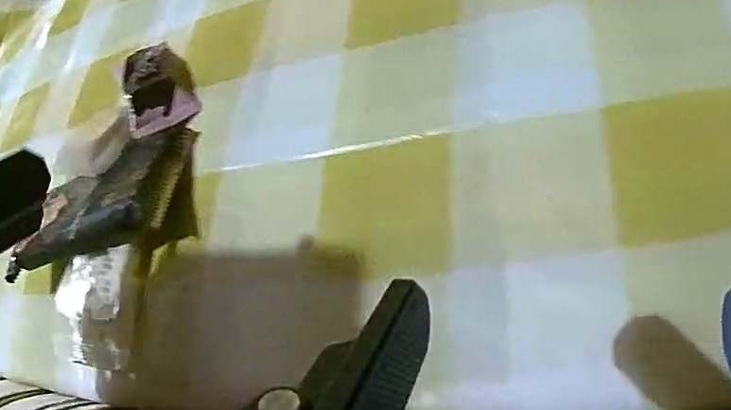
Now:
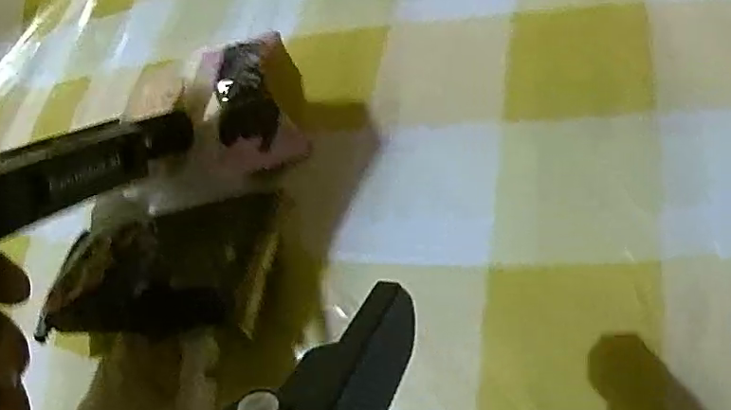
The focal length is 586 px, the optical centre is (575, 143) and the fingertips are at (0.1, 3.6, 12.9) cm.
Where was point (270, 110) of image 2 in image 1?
[168, 86]
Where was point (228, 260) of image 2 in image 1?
[142, 181]
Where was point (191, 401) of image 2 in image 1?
[117, 298]
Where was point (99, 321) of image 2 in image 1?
[53, 250]
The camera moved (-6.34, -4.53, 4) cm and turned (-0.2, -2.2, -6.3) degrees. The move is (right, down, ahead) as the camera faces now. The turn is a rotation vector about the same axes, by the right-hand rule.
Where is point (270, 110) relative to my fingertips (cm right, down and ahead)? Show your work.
Match in image 1: (168, 86)
Lens distortion: too large to triangulate
Estimated depth ≈ 20.6 cm
Right of the camera ≈ -11.9 cm
Down from the camera ≈ -1.3 cm
Offset = (right, down, depth) - fingertips = (-11.9, -1.3, 20.6) - (0.1, 3.6, 12.9) = (-12.0, -4.9, 7.7) cm
Is that point where the fingertips would close? no
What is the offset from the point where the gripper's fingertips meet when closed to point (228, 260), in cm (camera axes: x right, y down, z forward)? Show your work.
Match in image 1: (142, 181)
Lens distortion: too large to triangulate
Estimated depth ≈ 17.1 cm
Right of the camera ≈ -11.8 cm
Down from the camera ≈ 4.0 cm
Offset = (right, down, depth) - fingertips = (-11.8, 4.0, 17.1) - (0.1, 3.6, 12.9) = (-11.9, 0.4, 4.2) cm
Is that point where the fingertips would close? no
